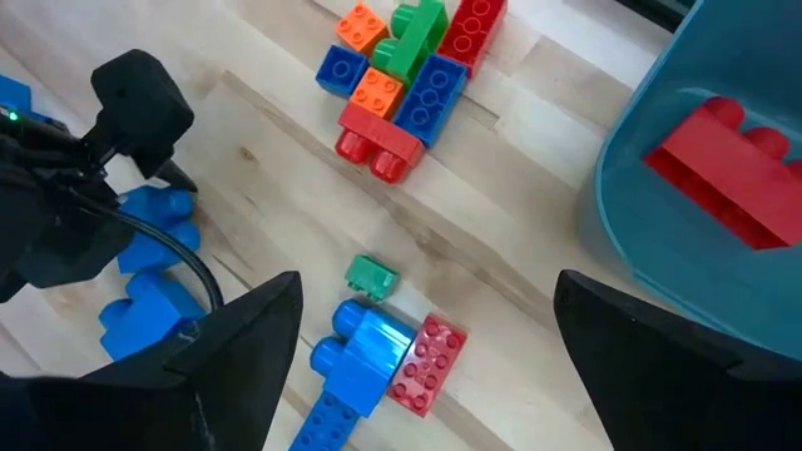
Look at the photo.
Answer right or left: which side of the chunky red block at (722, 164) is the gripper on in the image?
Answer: left
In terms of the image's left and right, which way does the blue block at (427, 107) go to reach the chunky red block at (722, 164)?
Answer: right
